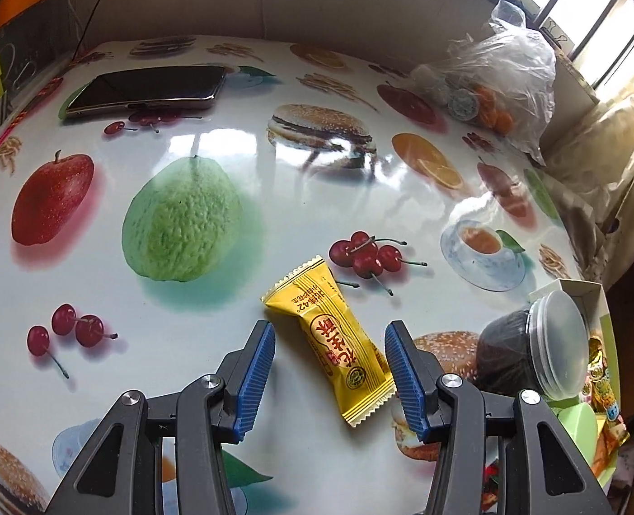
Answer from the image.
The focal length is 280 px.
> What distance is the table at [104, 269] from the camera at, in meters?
0.121
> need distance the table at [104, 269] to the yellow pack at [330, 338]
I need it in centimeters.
12.8
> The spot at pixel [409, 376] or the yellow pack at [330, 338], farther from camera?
yellow pack at [330, 338]
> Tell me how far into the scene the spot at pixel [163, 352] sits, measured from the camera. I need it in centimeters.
11.4
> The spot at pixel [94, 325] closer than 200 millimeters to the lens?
yes
